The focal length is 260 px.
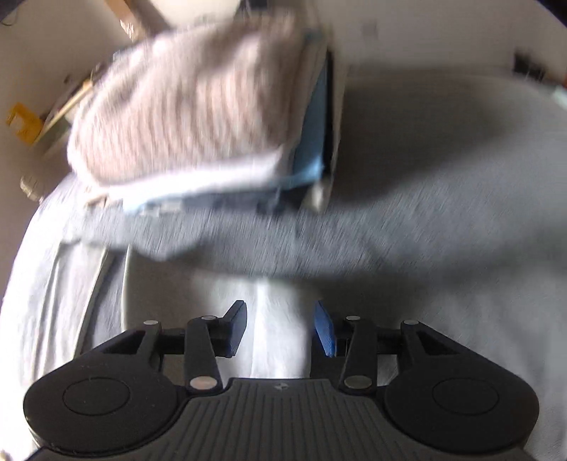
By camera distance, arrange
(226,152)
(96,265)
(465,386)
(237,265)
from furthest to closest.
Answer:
(96,265) > (237,265) > (226,152) > (465,386)

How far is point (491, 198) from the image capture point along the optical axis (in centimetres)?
20.0

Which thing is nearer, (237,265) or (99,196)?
(237,265)

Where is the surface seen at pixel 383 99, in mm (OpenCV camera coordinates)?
(140, -202, 312)

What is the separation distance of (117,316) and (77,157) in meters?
0.199

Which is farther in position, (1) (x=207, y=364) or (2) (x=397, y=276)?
(2) (x=397, y=276)

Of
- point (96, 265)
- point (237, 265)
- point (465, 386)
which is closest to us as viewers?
point (465, 386)

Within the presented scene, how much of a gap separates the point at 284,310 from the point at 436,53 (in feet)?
1.723

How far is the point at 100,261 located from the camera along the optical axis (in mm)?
335

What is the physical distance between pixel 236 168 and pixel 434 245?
179 millimetres

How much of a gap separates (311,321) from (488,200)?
0.207m

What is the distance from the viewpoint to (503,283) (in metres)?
0.164

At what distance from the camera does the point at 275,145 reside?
18.3cm

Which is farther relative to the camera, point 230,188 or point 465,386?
point 230,188

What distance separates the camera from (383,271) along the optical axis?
0.210 metres

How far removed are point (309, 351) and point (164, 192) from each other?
0.208m

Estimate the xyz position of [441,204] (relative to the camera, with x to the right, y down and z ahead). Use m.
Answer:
(0.150, -0.037, 0.218)

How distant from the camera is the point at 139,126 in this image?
0.189m

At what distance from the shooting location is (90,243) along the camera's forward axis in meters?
0.380

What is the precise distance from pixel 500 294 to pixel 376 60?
16.73 inches

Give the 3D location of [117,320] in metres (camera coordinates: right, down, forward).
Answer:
(-0.209, 0.097, 0.282)

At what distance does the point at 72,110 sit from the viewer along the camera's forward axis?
80.5cm

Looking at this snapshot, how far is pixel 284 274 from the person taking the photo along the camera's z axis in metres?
0.240
